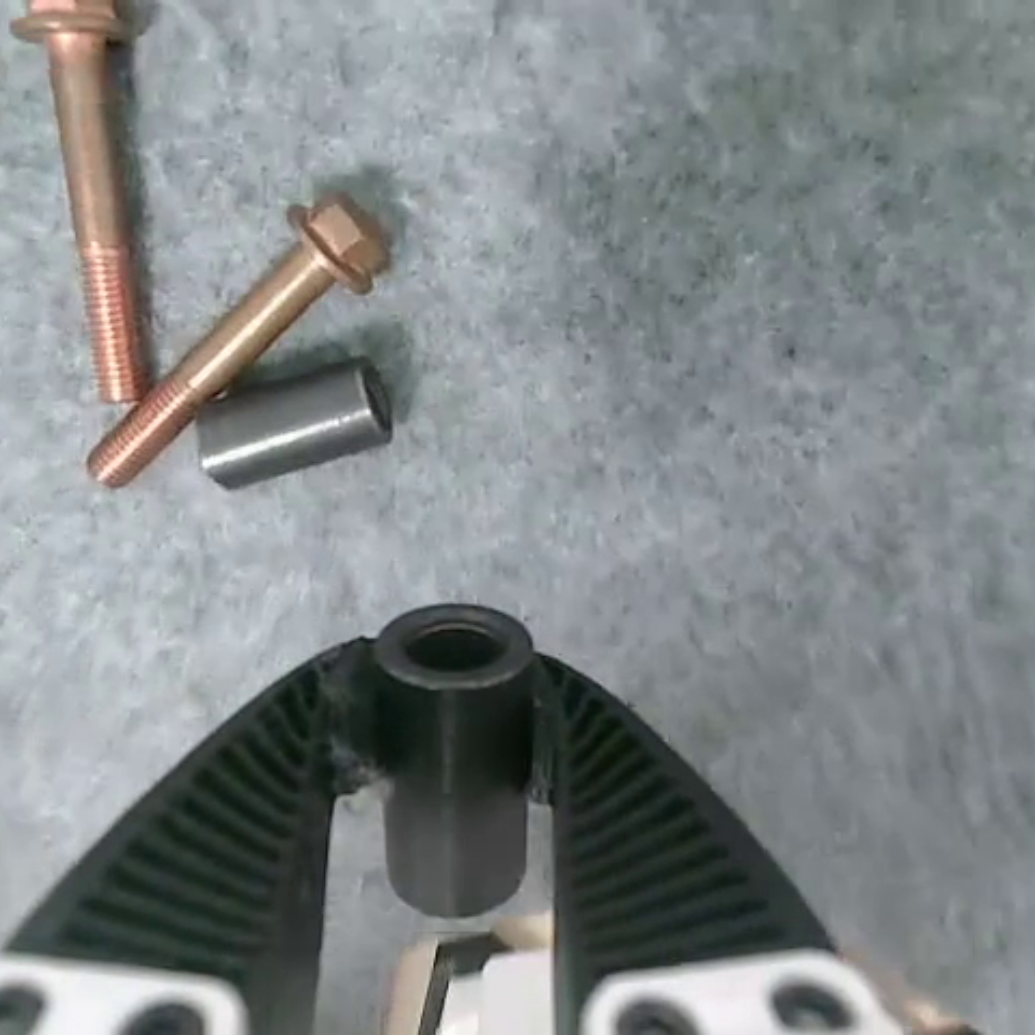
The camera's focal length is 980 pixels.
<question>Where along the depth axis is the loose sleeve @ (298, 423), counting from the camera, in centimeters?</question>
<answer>I'd say 18.0 centimeters.</answer>
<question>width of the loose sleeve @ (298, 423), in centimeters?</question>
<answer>Looks like 1.7 centimeters.</answer>
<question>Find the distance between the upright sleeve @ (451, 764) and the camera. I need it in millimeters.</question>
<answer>That's 115 millimeters.</answer>
